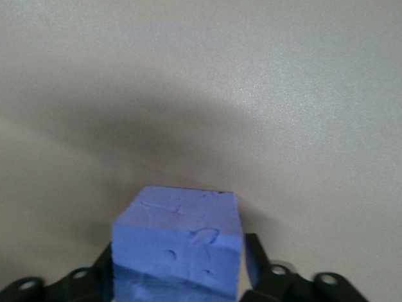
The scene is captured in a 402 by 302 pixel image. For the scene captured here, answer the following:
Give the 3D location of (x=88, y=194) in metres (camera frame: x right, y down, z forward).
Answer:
(-0.079, 0.031, 0.174)

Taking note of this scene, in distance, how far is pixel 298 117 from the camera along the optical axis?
6.17 inches

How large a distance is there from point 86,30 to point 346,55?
16.1cm

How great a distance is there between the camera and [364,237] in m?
0.168

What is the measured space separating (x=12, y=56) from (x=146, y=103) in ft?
0.300

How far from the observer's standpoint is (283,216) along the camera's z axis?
16.9cm

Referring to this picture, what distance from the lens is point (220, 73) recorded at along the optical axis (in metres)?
0.155

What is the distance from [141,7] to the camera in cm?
15.0

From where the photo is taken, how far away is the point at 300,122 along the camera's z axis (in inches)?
6.18

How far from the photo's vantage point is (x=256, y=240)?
0.469ft

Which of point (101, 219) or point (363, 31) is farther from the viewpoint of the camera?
point (101, 219)

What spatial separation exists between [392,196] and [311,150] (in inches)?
2.52

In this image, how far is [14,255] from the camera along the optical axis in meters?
0.185

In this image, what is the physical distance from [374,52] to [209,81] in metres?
0.101

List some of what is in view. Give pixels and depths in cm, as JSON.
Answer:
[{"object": "purple block", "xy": [179, 250], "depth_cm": 11.7}]

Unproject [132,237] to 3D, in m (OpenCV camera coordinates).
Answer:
(-0.032, 0.041, 0.117)

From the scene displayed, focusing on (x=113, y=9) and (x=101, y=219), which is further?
(x=101, y=219)
